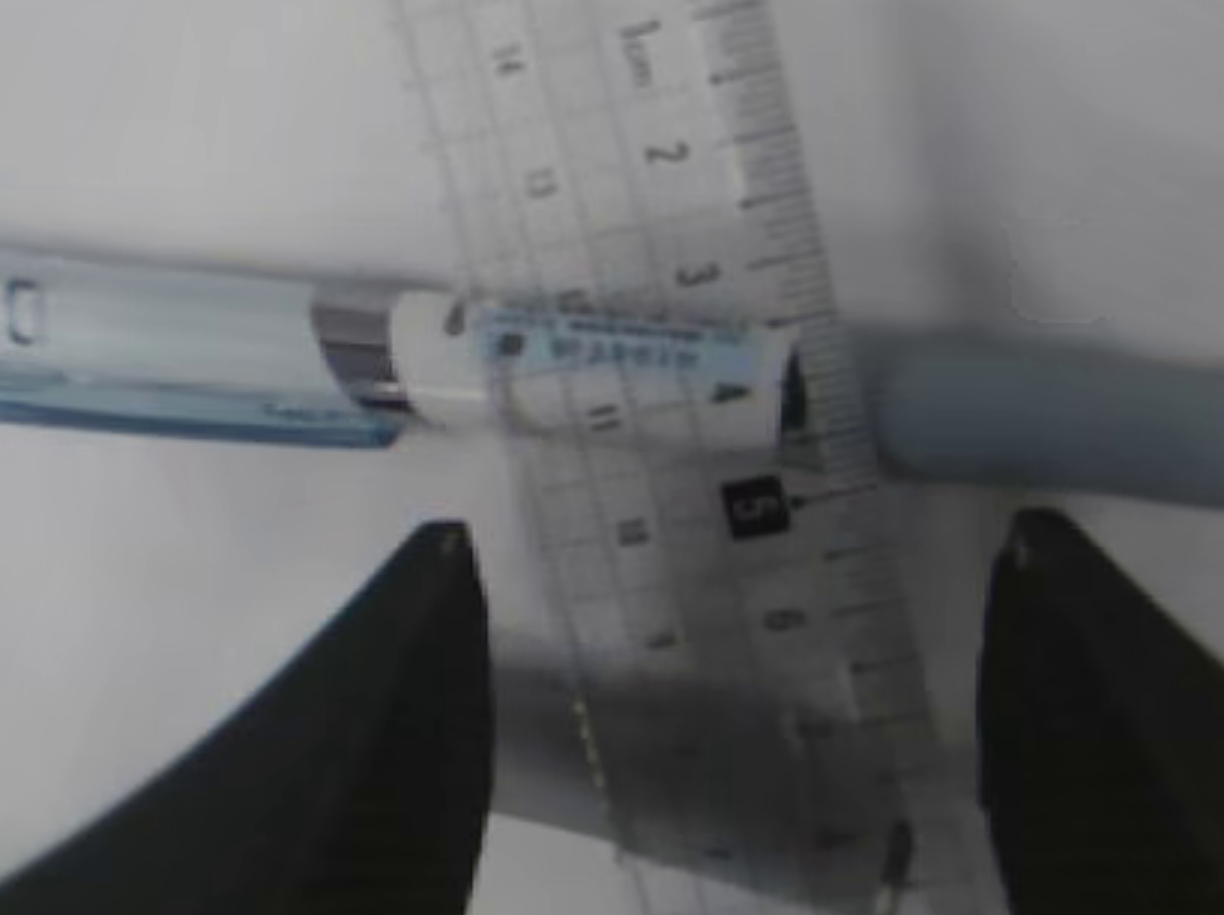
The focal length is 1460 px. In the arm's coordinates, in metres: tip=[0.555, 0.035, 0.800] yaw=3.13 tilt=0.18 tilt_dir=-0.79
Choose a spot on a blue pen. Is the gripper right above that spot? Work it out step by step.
Blue pen: pixel (614, 384)
Spot straight below the gripper: (732, 529)
Error right in the picture ≈ -0.009 m
Error up in the picture ≈ 0.014 m
Picture right, in the arm's axes = (cos(yaw), sin(yaw)) = (cos(3.13), sin(3.13)) = (-1.000, 0.012)
Picture up, in the arm's axes = (-sin(yaw), cos(yaw)) = (-0.012, -1.000)
Move = error right × picture right + error up × picture up = -0.009 × (-1.000, 0.012) + 0.014 × (-0.012, -1.000) = (0.009, -0.014) m
Goal = tip + move = (0.555, 0.035) + (0.009, -0.014) = (0.564, 0.021) m
Length of the move = √(0.009² + (-0.014)²) = 0.017 m
Lined up (within 0.02 m)? 0.017 < 0.02, so yes
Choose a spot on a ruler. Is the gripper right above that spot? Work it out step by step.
Ruler: pixel (671, 396)
Spot straight below the gripper: (732, 529)
Error right in the picture ≈ -0.004 m
Error up in the picture ≈ 0.014 m
Picture right, in the arm's axes = (cos(yaw), sin(yaw)) = (cos(3.13), sin(3.13)) = (-1.000, 0.012)
Picture up, in the arm's axes = (-sin(yaw), cos(yaw)) = (-0.012, -1.000)
Move = error right × picture right + error up × picture up = -0.004 × (-1.000, 0.012) + 0.014 × (-0.012, -1.000) = (0.004, -0.014) m
Goal = tip + move = (0.555, 0.035) + (0.004, -0.014) = (0.559, 0.021) m
Length of the move = √(0.004² + (-0.014)²) = 0.015 m
Lined up (within 0.02 m)? 0.015 < 0.02, so yes
